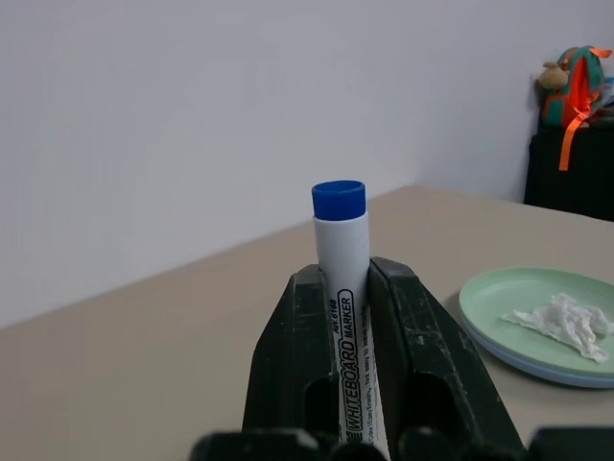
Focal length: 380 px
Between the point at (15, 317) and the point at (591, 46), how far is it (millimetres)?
Around 1485 millimetres.
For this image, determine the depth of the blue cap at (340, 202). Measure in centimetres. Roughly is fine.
9 centimetres or so.
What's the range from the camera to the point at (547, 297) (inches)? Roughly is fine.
Roughly 17 inches from the viewpoint.
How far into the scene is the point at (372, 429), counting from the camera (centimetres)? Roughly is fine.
11 centimetres or so.
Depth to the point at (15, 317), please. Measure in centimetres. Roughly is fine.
Depth: 53 centimetres.
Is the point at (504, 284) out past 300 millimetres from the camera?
yes
